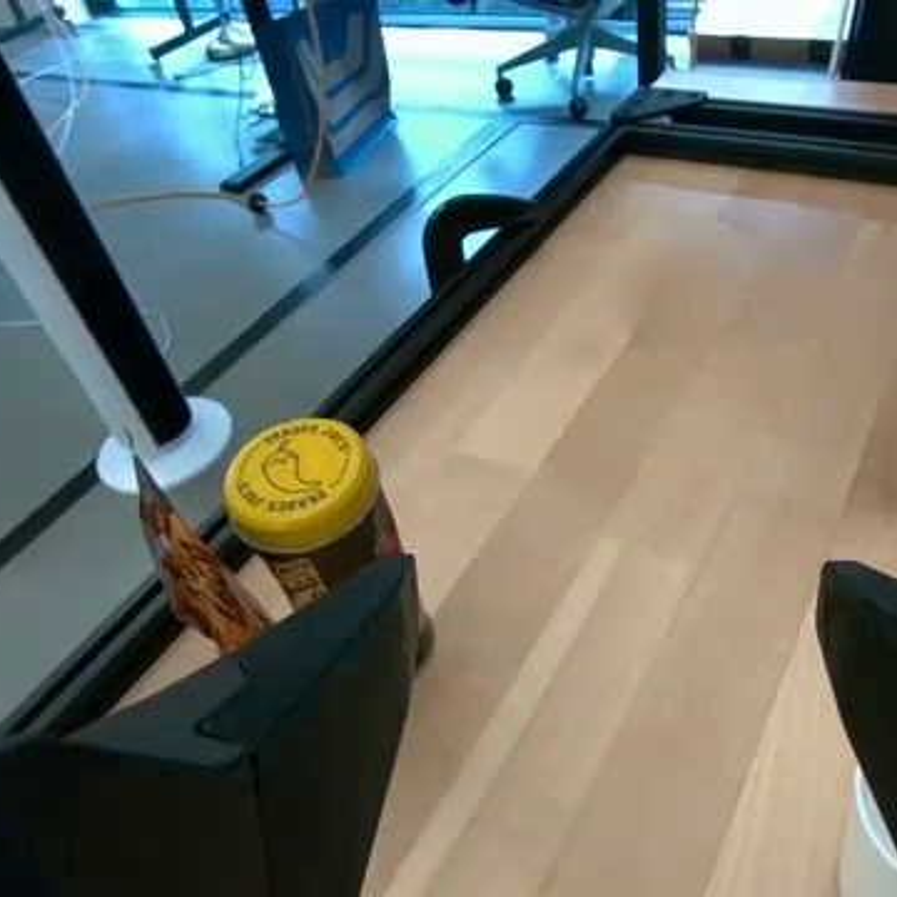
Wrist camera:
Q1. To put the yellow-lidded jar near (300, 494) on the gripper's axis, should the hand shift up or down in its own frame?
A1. down

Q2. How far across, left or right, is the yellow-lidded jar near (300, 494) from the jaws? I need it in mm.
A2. 82 mm left

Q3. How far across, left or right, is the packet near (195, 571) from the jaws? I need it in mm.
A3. 112 mm left

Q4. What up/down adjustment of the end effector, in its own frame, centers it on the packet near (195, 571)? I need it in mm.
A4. 62 mm down

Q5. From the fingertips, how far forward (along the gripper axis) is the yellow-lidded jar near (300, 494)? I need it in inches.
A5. 5.4 in

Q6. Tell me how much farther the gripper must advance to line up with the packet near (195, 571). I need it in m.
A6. 0.122 m

